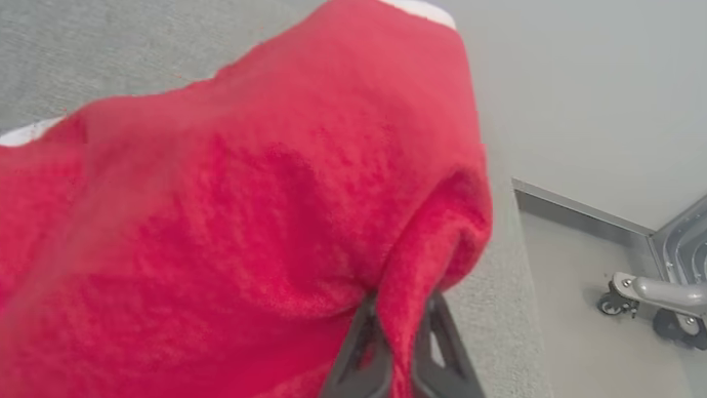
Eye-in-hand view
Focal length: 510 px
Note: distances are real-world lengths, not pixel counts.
- Give an estimate of the distance between the spot at pixel (689, 312) and the spot at pixel (117, 65). Tell me briefly.
- ~33.8 in
- Could you estimate how far the spot at pixel (117, 65) is from the camera? Answer in a sentence.
- It's 9.3 in away.
- How far from the camera would you say the spot at pixel (662, 385) is? Answer in a sentence.
- That's 28.8 in.
- At what distance from the camera does the spot at pixel (667, 305) appear? Answer in a sentence.
- The camera is 29.9 in from the spot at pixel (667, 305).
- How far into the scene is the spot at pixel (532, 130), counting from the camera? Answer in a sentence.
- I'd estimate 28.9 in.
